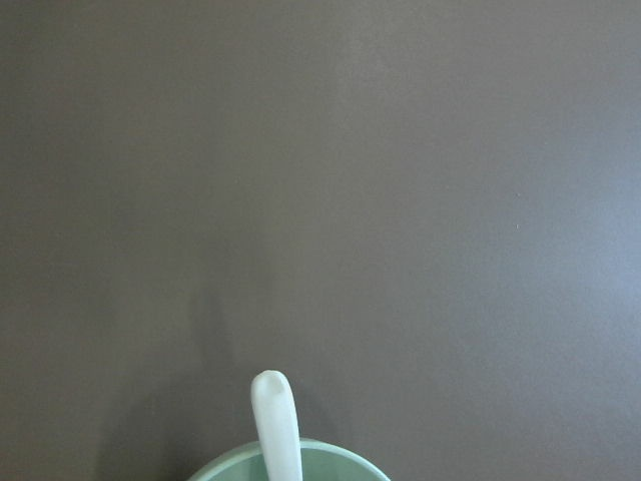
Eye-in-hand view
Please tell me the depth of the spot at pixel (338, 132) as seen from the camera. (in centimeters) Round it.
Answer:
Maybe 29 centimeters.
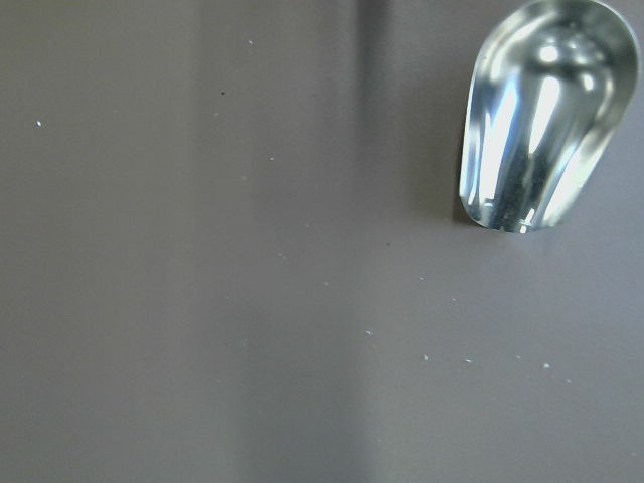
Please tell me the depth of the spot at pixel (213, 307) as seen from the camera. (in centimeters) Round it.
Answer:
Maybe 34 centimeters.
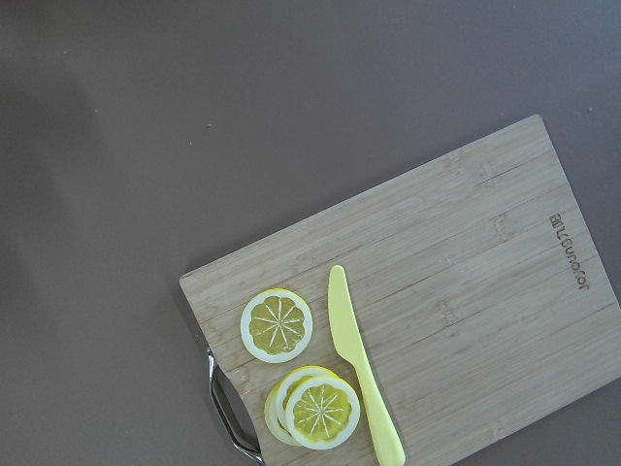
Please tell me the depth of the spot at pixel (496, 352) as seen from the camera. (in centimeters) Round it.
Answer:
Maybe 38 centimeters.
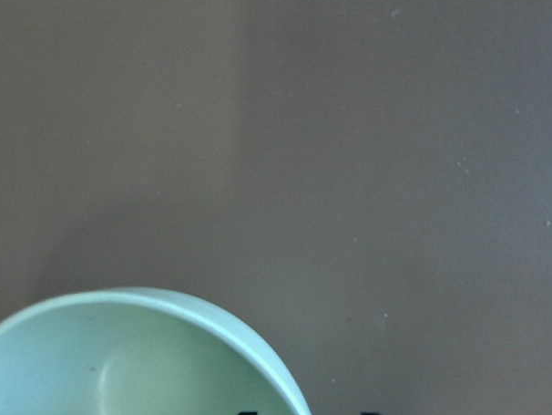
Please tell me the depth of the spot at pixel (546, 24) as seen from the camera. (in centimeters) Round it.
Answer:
Maybe 16 centimeters.
